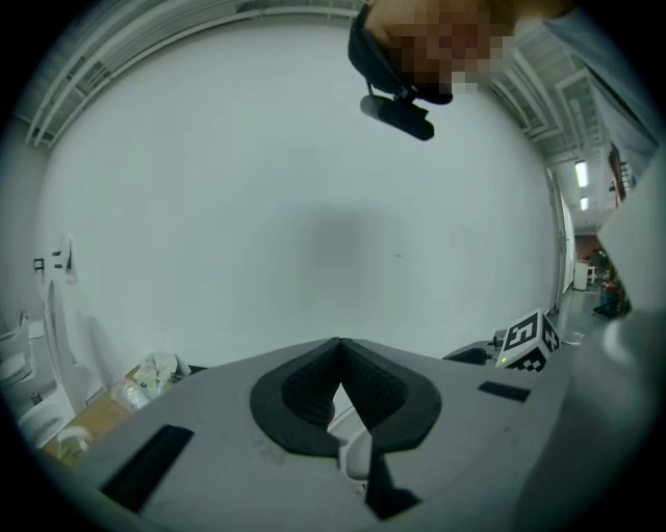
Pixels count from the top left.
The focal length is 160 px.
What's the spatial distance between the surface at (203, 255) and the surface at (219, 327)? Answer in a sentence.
The direct distance between the surface at (203, 255) and the surface at (219, 327) works out to 20.8 cm.
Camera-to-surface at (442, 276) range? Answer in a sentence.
From the lens, the surface at (442, 276) is about 47.3 cm away.
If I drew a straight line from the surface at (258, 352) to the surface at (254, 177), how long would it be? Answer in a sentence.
A string stretched from the surface at (258, 352) to the surface at (254, 177) would measure 49.0 cm.
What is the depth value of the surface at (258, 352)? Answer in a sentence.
From the viewpoint of this photo, the surface at (258, 352) is 39.2 cm away.
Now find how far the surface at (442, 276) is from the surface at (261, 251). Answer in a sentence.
Taking depth into account, the surface at (261, 251) and the surface at (442, 276) are 56.7 cm apart.
